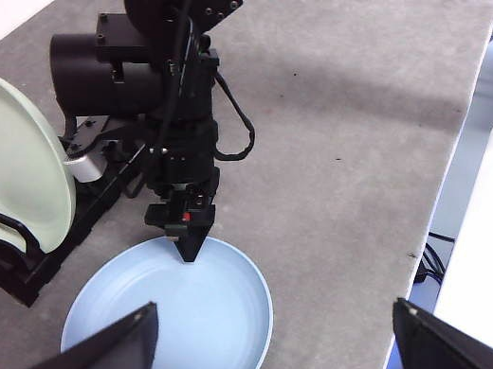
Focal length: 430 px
The lateral move that lines the hand up with the pale green plate located at [9, 156] is 28 cm left.
Along where the gripper points, the separation between its tips and the pale green plate located at [9, 156] is 34 cm.
